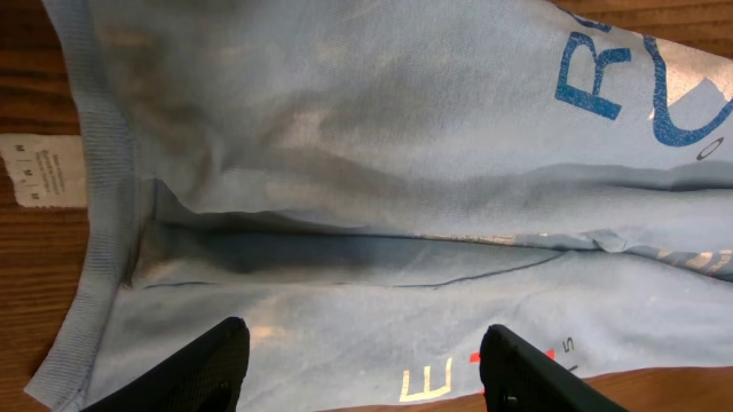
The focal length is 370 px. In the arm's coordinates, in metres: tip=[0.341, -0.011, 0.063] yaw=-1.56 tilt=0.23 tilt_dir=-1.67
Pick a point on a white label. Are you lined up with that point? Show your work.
White label: at (41, 169)
Spot straight below the gripper: (331, 221)
Gap right in the picture ≈ -0.098 m
Gap up in the picture ≈ 0.026 m
Picture right, in the arm's axes = (cos(yaw), sin(yaw)) = (cos(-1.56), sin(-1.56)) = (0.011, -1.000)
Picture up, in the arm's axes = (-sin(yaw), cos(yaw)) = (1.000, 0.011)
Move = gap right · picture right + gap up · picture up = -0.098 · (0.011, -1.000) + 0.026 · (1.000, 0.011) = (0.025, 0.098) m
New position = tip + move = (0.341, -0.011) + (0.025, 0.098) = (0.366, 0.087) m
Distance to move = √(0.025² + 0.098²) = 0.101 m
Lined up (within 0.02 m)? 0.101 ≥ 0.02, so no
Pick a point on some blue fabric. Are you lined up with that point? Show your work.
Blue fabric: at (378, 172)
Spot straight below the gripper: (331, 221)
Gap right in the picture ≈ 0.018 m
Gap up in the picture ≈ 0.020 m
Picture right, in the arm's axes = (cos(yaw), sin(yaw)) = (cos(-1.56), sin(-1.56)) = (0.011, -1.000)
Picture up, in the arm's axes = (-sin(yaw), cos(yaw)) = (1.000, 0.011)
Move = gap right · picture right + gap up · picture up = 0.018 · (0.011, -1.000) + 0.020 · (1.000, 0.011) = (0.020, -0.018) m
New position = tip + move = (0.341, -0.011) + (0.020, -0.018) = (0.361, -0.029) m
Distance to move = √(0.020² + (-0.018)²) = 0.027 m
Lined up (within 0.02 m)? 0.027 ≥ 0.02, so no
